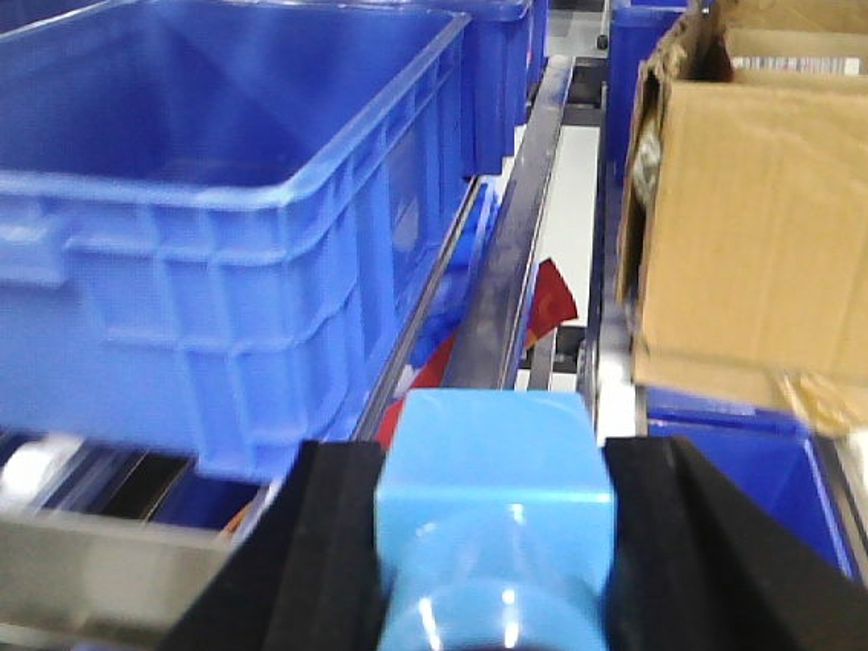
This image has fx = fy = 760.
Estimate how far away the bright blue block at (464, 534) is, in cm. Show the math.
Actual size: about 2.9 cm
Edge pixels: (373, 533), (612, 536)
Apparent size = sqrt((612 - 373)^2 + (536 - 533)^2) = 239 px
Depth = focal length * actual size / apparent size = 760 * 2.9 / 239 = 9.2 cm
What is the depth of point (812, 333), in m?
0.436
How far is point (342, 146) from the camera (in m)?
0.368
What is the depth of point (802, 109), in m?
0.383
